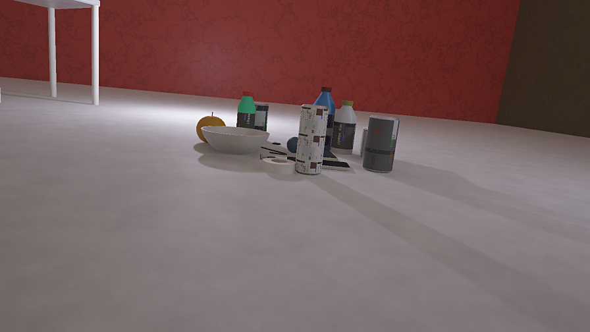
The depth of the can at (311, 139) is 709 mm.
The depth of the bottle at (344, 130) is 1010 mm.
The depth of the spot at (463, 201) is 651 mm.
The depth of the spot at (522, 149) is 1726 mm.
The depth of the bowl at (234, 141) is 817 mm.
The depth of the spot at (348, 109) is 1012 mm.
A string stretched from the can at (311, 139) to the bottle at (344, 130) would measure 321 mm.
The actual distance between the bowl at (234, 141) and the spot at (544, 317) is close to 638 mm.
